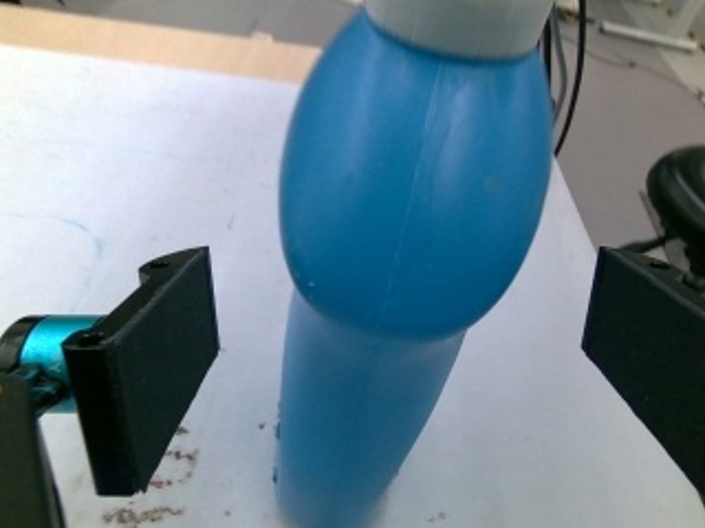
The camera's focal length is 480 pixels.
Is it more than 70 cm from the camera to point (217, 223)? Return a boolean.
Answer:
False
